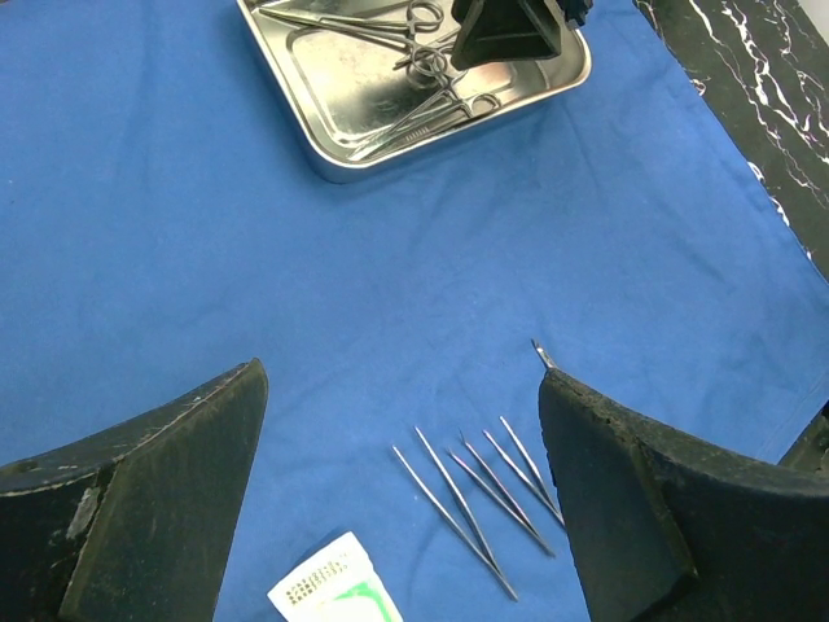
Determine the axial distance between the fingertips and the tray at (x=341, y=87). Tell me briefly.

Estimated 11.1 inches.

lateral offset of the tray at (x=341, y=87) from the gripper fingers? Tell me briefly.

Roughly 1.8 inches left.

